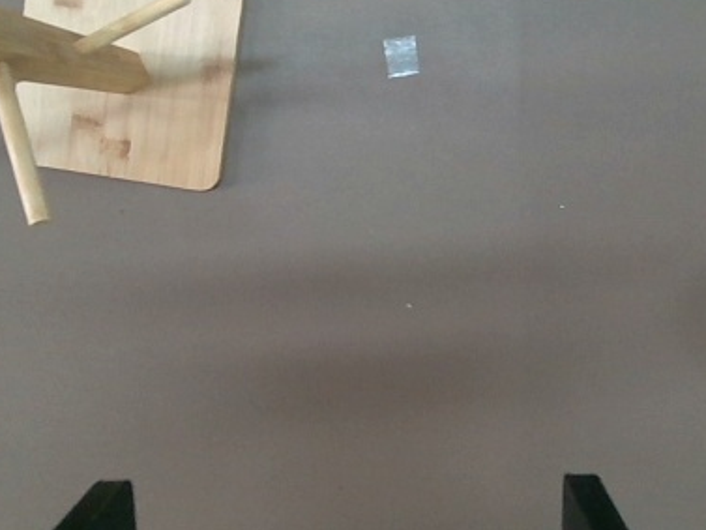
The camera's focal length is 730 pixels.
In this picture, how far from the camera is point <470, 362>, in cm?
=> 60cm
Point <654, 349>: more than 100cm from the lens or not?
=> nope
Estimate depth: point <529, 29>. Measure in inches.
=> 22in
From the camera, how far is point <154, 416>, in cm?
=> 61cm
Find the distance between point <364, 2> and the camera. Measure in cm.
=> 55cm
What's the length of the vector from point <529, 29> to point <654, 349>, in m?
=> 0.28m
